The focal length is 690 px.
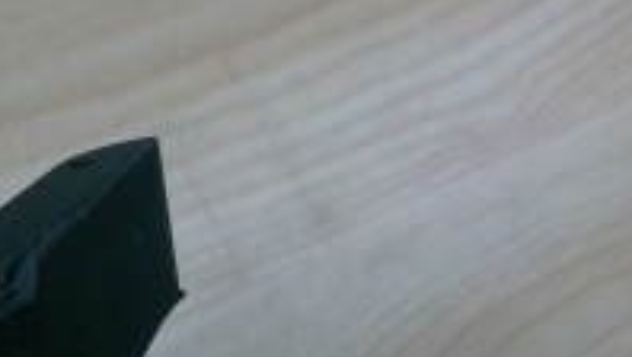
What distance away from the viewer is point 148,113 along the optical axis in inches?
7.17

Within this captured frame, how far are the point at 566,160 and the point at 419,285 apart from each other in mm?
52

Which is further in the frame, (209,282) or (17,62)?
(17,62)

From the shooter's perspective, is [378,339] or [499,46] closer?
[378,339]

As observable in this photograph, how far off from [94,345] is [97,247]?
0.037ft

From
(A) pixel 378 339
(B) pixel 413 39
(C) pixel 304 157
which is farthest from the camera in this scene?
(B) pixel 413 39

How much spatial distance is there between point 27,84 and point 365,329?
0.109m

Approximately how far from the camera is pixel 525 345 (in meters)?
0.142

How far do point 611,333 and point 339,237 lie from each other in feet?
0.210

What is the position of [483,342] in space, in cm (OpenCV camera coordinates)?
(3.6, 3.5, 14.3)

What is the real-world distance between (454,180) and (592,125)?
0.041 metres

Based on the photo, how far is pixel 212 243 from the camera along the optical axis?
6.31 inches

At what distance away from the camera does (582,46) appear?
0.189 m

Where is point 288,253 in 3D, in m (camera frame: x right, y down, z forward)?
(-0.005, 0.017, 0.158)

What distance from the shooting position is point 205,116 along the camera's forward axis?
18.0 cm

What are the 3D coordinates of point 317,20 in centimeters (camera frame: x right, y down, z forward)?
(0.1, -4.4, 19.8)

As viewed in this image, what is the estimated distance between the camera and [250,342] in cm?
14.7

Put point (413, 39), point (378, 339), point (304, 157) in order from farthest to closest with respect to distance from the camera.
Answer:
point (413, 39)
point (304, 157)
point (378, 339)

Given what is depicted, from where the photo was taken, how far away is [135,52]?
0.636 ft

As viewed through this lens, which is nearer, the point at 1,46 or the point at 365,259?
the point at 365,259

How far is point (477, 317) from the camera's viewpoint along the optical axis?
147 millimetres

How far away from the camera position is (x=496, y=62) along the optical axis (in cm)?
18.7

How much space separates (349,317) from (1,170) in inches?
3.54
